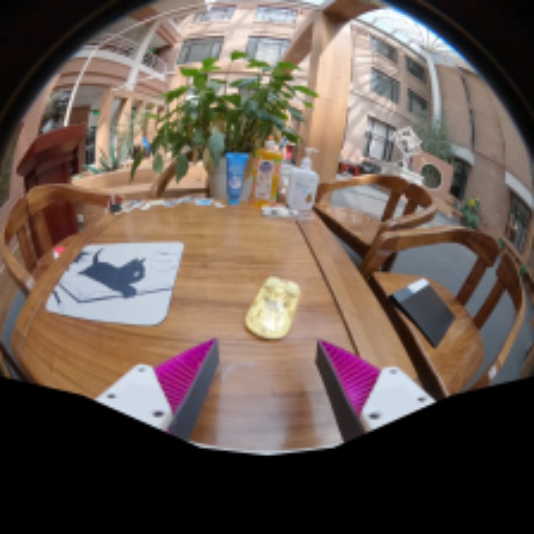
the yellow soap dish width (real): 0.06 meters
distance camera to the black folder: 0.56 meters
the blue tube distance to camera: 0.54 meters
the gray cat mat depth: 0.28 meters
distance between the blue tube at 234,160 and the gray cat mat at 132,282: 0.44 meters
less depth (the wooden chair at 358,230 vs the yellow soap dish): the yellow soap dish
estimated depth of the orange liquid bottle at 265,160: 0.54 meters
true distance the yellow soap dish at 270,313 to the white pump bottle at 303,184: 0.46 meters
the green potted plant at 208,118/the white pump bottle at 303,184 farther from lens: the green potted plant
